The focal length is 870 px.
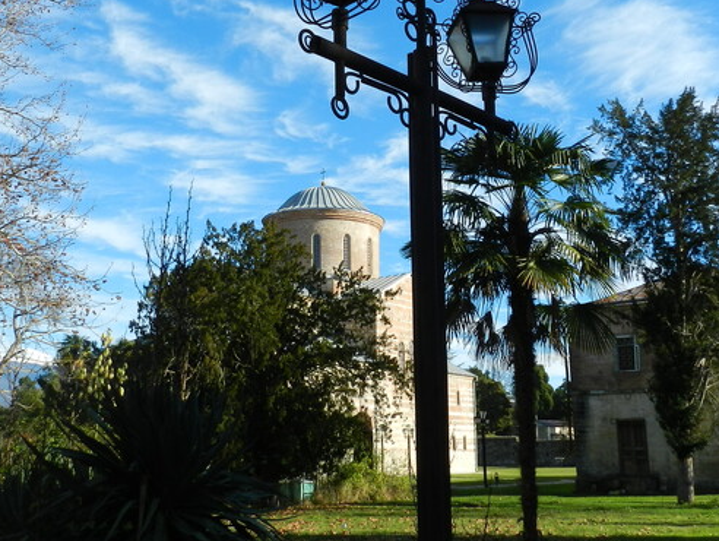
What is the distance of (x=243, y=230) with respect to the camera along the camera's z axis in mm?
23453

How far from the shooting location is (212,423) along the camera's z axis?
531cm

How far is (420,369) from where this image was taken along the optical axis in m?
4.03

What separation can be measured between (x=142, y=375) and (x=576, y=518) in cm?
1626

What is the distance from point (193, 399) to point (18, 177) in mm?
10537

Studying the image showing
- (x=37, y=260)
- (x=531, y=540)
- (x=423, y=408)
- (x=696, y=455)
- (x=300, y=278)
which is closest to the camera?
(x=423, y=408)

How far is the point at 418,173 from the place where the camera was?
4334 millimetres

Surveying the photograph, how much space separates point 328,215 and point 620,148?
69.0 feet

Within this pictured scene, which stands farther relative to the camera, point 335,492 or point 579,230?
point 335,492

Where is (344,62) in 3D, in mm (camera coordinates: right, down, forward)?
(-79, -1072, 4415)

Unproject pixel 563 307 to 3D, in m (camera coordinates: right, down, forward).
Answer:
(3.08, 0.55, 13.33)

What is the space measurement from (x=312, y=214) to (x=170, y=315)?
35305 mm

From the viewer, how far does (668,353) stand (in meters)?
25.6

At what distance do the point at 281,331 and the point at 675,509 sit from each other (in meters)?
11.2

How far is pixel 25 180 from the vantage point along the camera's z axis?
1465cm

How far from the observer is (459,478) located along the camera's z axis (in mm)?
47700

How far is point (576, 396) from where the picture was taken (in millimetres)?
34649

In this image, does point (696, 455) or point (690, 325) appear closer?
point (690, 325)

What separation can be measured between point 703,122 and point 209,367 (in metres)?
17.1

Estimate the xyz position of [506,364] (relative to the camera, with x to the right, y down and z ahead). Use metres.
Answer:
(2.28, 1.44, 13.74)

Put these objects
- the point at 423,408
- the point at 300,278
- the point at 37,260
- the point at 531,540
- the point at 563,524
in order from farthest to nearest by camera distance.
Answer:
the point at 300,278
the point at 563,524
the point at 37,260
the point at 531,540
the point at 423,408

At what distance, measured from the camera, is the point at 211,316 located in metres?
21.2

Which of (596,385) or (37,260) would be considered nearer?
(37,260)
